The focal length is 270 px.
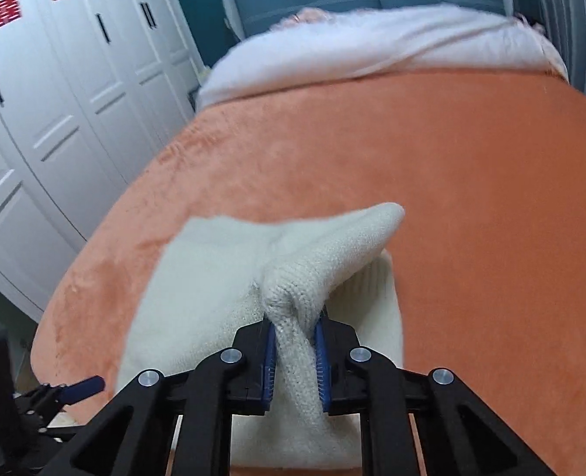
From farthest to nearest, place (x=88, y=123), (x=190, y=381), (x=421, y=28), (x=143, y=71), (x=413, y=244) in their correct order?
(x=143, y=71) > (x=88, y=123) > (x=421, y=28) > (x=413, y=244) > (x=190, y=381)

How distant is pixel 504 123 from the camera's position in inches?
16.81

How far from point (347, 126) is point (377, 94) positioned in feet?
0.704

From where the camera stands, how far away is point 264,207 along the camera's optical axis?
420mm

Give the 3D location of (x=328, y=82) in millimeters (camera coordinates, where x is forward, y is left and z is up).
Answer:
(824, -123, 538)

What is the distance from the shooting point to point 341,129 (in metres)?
0.543

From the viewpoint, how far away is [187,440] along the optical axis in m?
0.045

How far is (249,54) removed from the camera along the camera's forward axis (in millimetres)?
904

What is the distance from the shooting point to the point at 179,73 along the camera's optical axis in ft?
5.169

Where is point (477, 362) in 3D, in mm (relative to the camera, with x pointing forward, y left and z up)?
(185, -168, -114)

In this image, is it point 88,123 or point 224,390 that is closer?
point 224,390

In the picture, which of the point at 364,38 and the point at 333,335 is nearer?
the point at 333,335

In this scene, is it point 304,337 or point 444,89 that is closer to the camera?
point 304,337

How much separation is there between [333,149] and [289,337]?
0.451 meters

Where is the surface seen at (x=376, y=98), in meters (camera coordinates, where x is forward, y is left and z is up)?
(0.633, -0.224, 0.376)

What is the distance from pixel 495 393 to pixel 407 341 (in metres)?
0.105

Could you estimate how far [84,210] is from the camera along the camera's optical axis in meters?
1.006

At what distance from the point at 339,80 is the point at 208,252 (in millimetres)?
822

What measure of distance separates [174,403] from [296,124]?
64.3 cm

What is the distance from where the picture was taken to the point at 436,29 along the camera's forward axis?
700mm

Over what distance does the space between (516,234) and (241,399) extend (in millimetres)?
357

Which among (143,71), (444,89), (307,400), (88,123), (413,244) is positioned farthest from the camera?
(143,71)

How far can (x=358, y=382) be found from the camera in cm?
6.9
